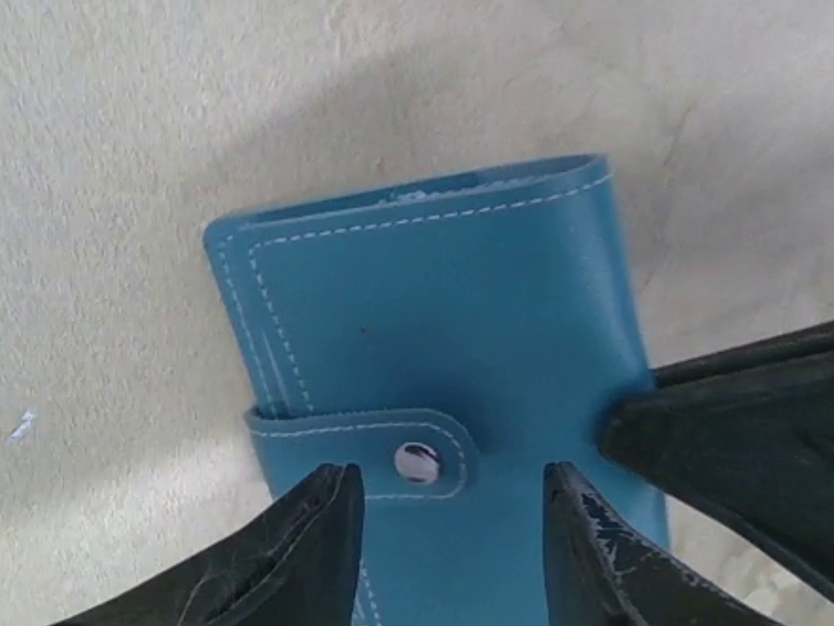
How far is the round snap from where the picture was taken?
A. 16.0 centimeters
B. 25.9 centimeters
A
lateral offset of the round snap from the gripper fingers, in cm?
0.7 centimeters to the left
